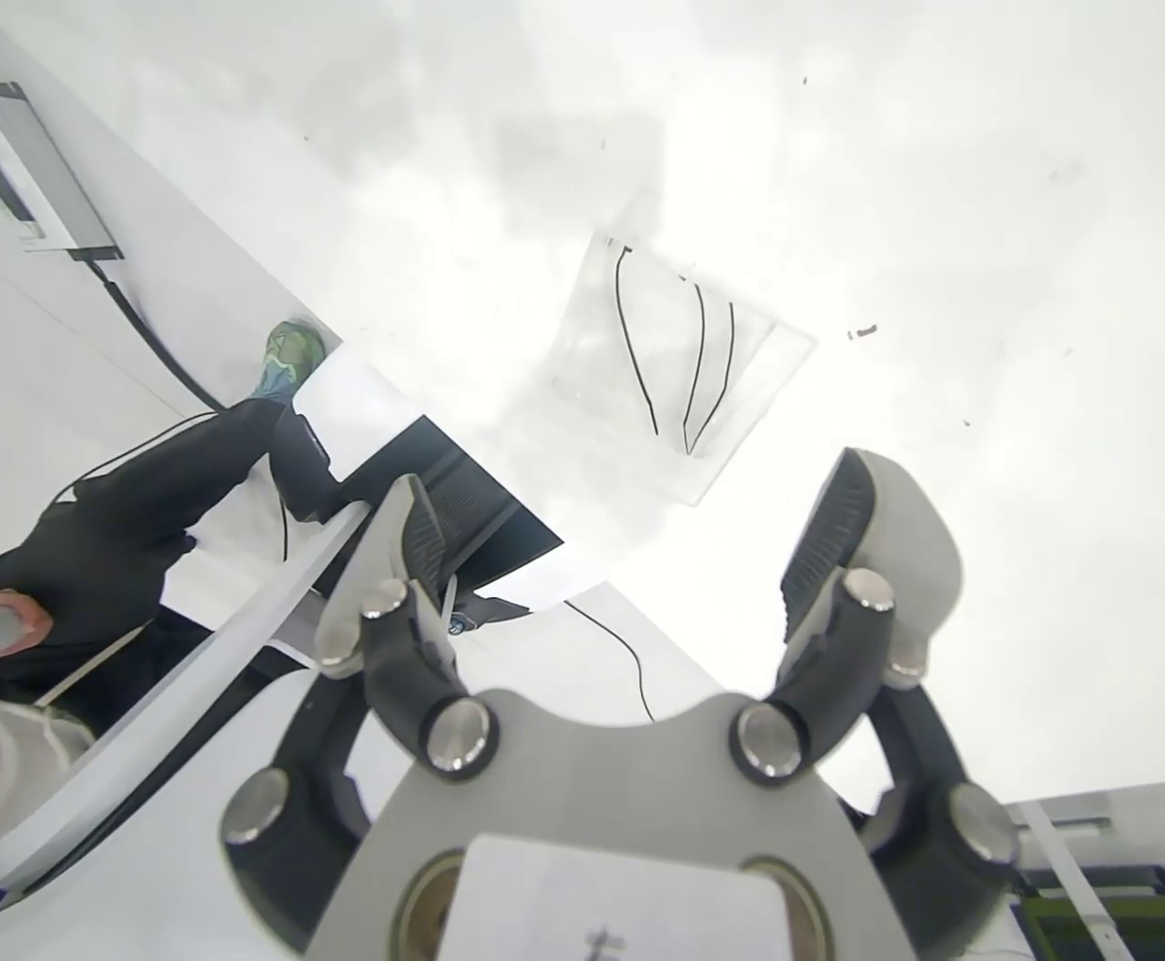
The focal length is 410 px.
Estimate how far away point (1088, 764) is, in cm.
34.7
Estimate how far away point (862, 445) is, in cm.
21.8
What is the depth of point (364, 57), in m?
0.156
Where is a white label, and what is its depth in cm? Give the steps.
Location: (528, 899)
Edge pixels: (455, 898), (783, 898)
Size in the image = 783 - 455 = 328 px
True size: about 3.6 cm
Distance from the camera = focal length * true size / size in the image = 410 * 3.6 / 328 = 4.5 cm
